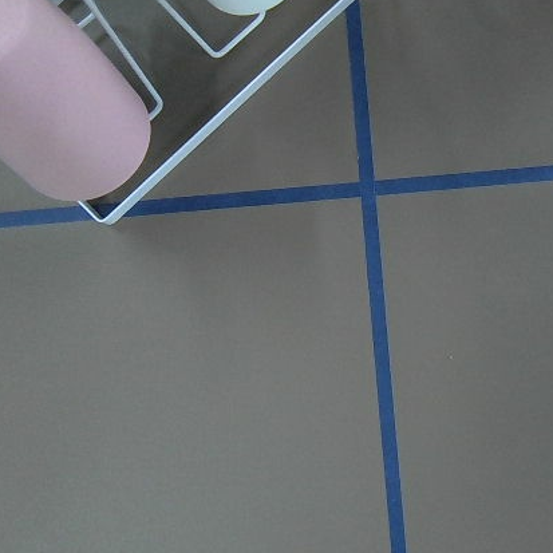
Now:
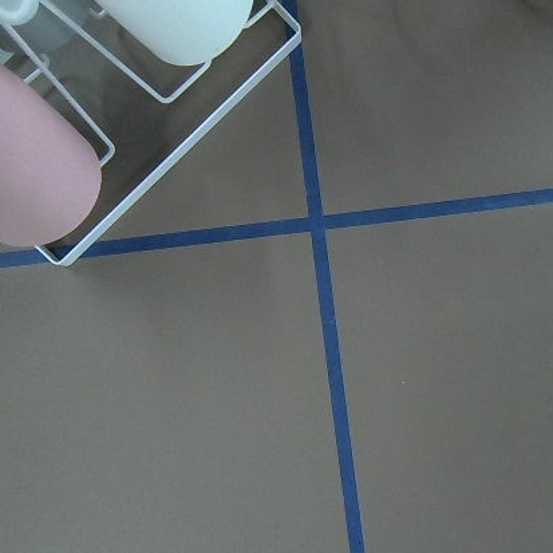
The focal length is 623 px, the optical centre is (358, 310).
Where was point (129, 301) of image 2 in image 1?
[172, 263]
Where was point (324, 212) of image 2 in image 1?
[376, 177]
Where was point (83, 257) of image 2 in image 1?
[127, 216]
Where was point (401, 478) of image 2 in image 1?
[444, 456]
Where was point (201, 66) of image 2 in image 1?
[255, 17]
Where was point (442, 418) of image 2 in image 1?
[490, 396]
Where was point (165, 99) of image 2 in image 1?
[216, 53]
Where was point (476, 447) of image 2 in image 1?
[523, 428]
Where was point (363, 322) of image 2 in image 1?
[412, 293]
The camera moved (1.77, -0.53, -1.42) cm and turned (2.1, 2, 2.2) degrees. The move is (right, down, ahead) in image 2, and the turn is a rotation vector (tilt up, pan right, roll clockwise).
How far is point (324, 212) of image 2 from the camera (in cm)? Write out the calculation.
Same point in image 1: (376, 177)
Lens distortion: small
With the camera's turn undone = (376, 177) rotated by (-2.1, -2, -2.2) degrees = (350, 201)
Disparity in x = 350 - 324 = 26 px
Pixels from centre = 350 - 358 = -8 px
Depth = (focal length * move right - pixels from centre * move ahead) / disparity = (623 * 1.77 - (-8) * (-1.42)) / 26 = (1102.71 - 11.36) / 26 = 1091.35 / 26 = 42.0 cm
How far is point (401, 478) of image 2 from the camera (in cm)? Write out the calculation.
Same point in image 1: (444, 456)
Lens distortion: small
With the camera's turn undone = (444, 456) rotated by (-2.1, -2, -2.2) degrees = (429, 477)
Disparity in x = 429 - 401 = 28 px
Pixels from centre = 429 - 358 = 71 px
Depth = (focal length * move right - pixels from centre * move ahead) / disparity = (623 * 1.77 - 71 * (-1.42)) / 28 = (1102.71 - (-100.82)) / 28 = 1203.53 / 28 = 43.0 cm
